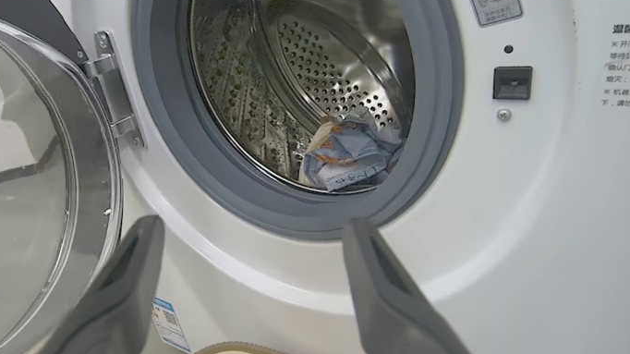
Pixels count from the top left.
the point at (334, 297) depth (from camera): 474 millimeters
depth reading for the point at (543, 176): 325 millimeters
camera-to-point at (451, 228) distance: 384 millimeters
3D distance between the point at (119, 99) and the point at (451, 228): 362 millimeters
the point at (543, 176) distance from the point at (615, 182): 40 millimeters
